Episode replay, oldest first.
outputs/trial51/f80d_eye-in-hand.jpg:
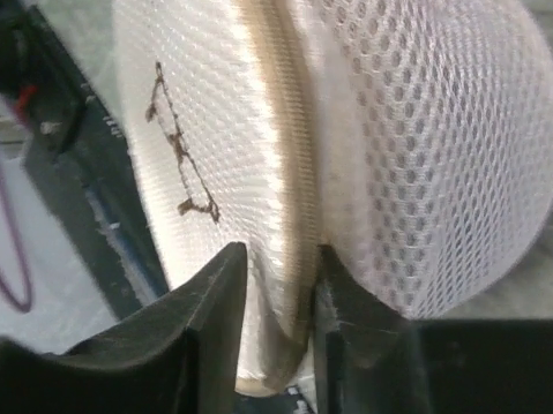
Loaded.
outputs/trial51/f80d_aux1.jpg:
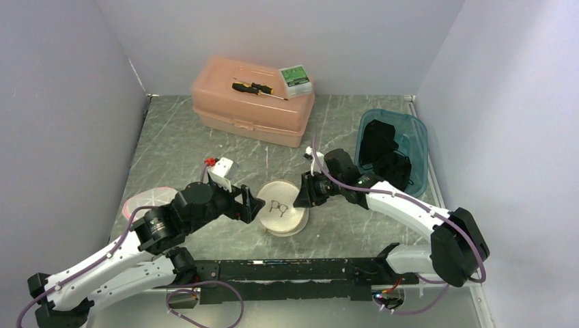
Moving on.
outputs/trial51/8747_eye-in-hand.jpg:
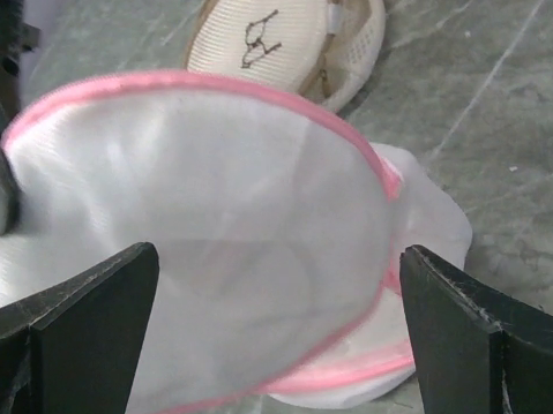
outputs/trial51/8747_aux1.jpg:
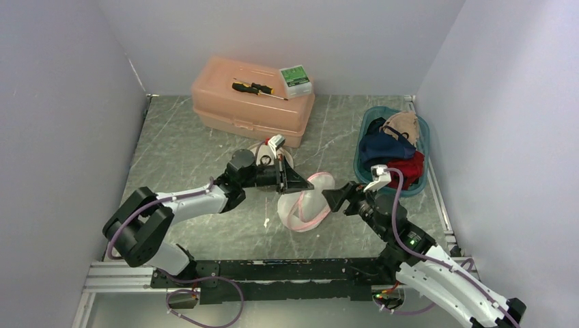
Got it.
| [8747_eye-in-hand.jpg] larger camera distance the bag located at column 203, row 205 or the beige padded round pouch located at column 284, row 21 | the beige padded round pouch |
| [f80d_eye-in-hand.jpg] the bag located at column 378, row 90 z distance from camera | 12.2 cm |
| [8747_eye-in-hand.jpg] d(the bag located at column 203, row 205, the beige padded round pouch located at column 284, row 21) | 29.7 cm |
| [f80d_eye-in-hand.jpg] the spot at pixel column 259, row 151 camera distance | 11.9 cm |
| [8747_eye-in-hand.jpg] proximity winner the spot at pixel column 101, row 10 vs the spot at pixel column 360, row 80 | the spot at pixel column 360, row 80 |
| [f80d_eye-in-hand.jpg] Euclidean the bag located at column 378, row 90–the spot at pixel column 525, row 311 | 14.2 cm |
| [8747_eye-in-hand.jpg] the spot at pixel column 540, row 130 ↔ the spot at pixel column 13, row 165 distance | 27.2 cm |
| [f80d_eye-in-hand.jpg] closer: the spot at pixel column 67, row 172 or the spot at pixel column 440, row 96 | the spot at pixel column 440, row 96 |
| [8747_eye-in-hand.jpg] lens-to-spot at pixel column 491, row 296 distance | 9.7 cm |
